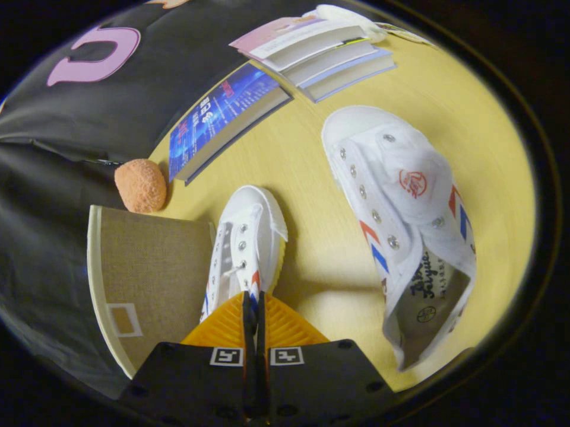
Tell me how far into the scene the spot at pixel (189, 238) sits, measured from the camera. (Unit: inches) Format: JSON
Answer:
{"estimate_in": 8.5}
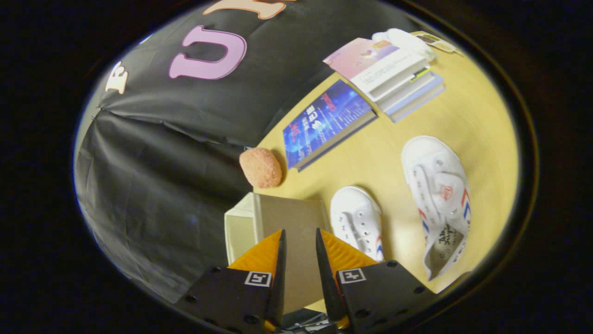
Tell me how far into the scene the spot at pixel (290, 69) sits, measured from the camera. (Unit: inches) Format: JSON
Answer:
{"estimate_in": 17.9}
